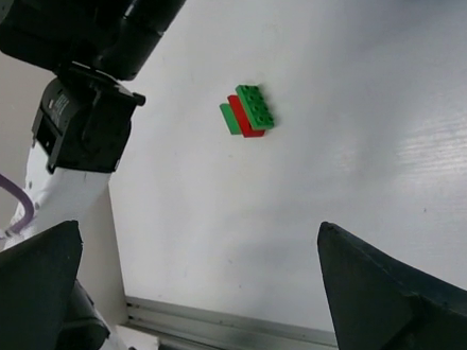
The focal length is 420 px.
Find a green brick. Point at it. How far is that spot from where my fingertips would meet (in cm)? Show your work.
Where the fingertips would meet: pixel (197, 230), depth ≈ 14.9 cm
Green brick: pixel (251, 95), depth ≈ 53.7 cm
Ahead = object depth - fingertip depth = 53.7 - 14.9 = 38.8 cm
Right of the fingertips ≈ 5.3 cm
Down from the fingertips ≈ -12.4 cm
Straight-line distance = sqrt(ahead^2 + right^2 + down^2) = sqrt(38.8^2 + 5.3^2 + (-12.4)^2) = 41.1 cm
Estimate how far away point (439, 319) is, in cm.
6.9
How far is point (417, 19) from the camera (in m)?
0.387
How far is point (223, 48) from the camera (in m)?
0.603
